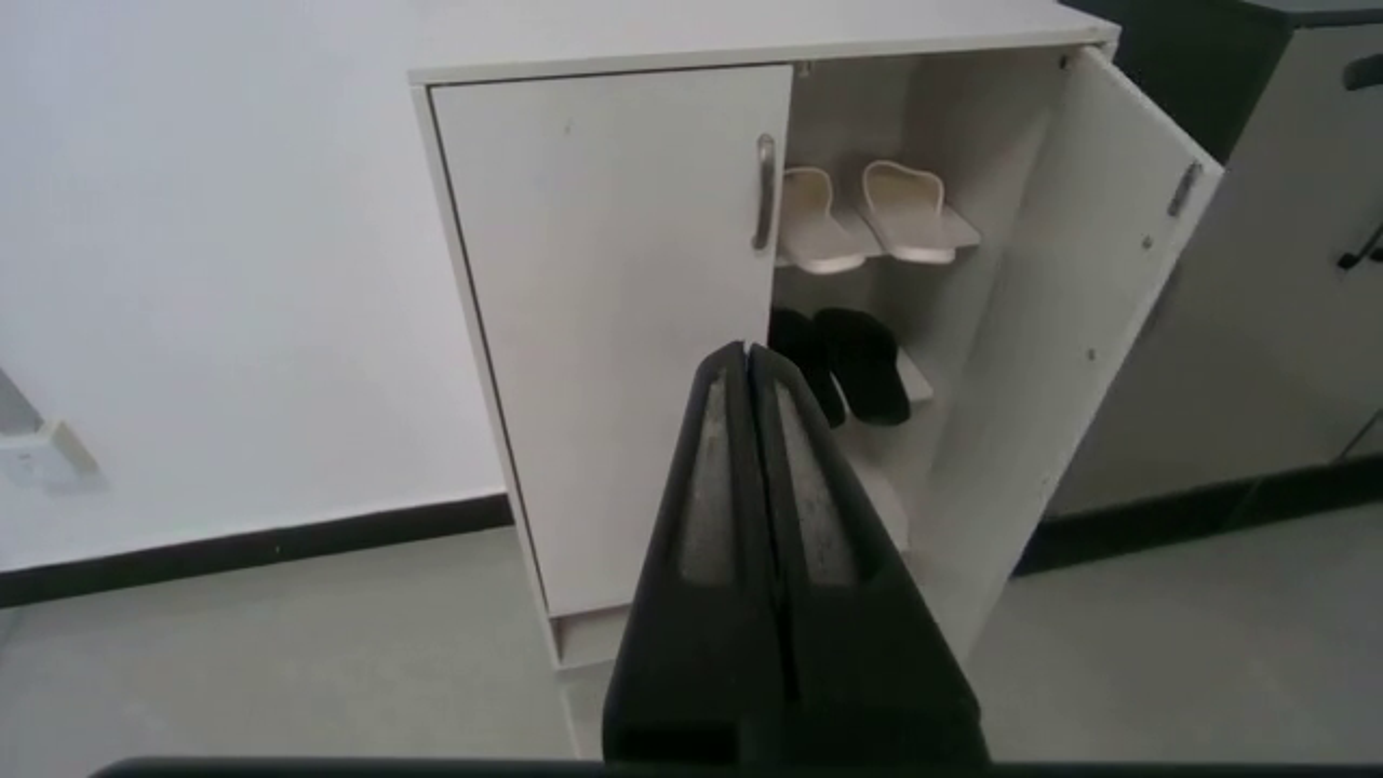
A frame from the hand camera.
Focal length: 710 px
<question>Does the black slipper seen at (861,346) fit in 20 cm of space side to side? True or false?</question>
<answer>true</answer>
